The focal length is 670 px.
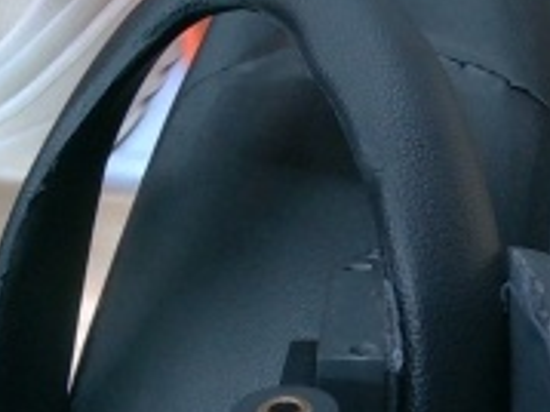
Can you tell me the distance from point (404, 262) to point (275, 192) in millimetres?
86

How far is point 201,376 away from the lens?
5.90 inches

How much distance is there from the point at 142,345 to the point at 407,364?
101 millimetres

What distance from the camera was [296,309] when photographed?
5.68 inches

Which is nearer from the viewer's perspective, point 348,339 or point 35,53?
point 348,339

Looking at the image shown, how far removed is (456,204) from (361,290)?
0.017 meters

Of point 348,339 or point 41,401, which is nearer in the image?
point 348,339

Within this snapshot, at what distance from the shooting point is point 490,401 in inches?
3.18

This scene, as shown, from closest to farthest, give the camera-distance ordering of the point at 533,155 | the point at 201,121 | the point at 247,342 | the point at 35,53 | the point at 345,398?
the point at 345,398
the point at 533,155
the point at 247,342
the point at 201,121
the point at 35,53

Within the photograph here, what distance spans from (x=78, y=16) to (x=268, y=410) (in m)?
0.214

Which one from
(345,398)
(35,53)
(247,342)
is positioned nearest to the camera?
(345,398)

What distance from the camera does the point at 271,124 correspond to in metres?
0.175

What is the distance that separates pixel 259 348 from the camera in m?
0.145

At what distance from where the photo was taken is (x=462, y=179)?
0.284ft

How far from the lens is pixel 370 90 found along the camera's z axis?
0.092 meters

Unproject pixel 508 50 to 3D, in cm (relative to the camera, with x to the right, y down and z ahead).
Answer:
(5.3, -3.6, 14.9)

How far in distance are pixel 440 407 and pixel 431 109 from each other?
0.129 ft

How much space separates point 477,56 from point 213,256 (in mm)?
79

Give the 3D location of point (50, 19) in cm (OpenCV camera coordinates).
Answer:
(-7.4, -6.2, 24.9)

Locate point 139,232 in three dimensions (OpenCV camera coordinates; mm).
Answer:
(-34, 7, 184)

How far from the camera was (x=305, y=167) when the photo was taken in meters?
0.165

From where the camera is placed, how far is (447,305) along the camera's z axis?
81mm

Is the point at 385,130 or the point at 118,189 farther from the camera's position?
the point at 118,189
